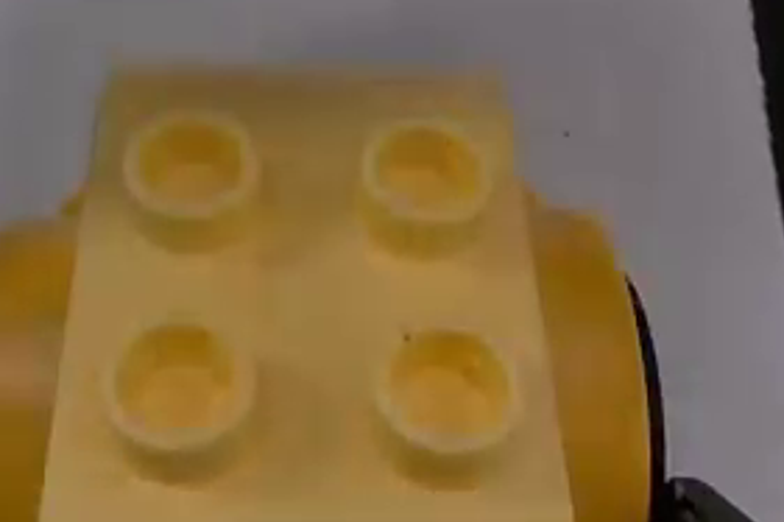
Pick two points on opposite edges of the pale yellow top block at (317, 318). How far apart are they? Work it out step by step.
Real size: about 3.3 cm
Edges: (69, 321), (540, 316)
Apparent size = sqrt((540 - 69)^2 + (321 - 316)^2) = 471 px
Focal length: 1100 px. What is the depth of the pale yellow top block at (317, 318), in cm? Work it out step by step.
Depth = focal length * real size / apparent size = 1100 * 3.3 / 471 = 7.7 cm
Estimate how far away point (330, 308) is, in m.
0.076
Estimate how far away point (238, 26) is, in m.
0.157
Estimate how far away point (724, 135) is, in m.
0.141
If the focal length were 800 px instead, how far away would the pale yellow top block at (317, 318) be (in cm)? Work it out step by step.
Depth = focal length * real size / apparent size = 800 * 3.3 / 471 = 5.6 cm
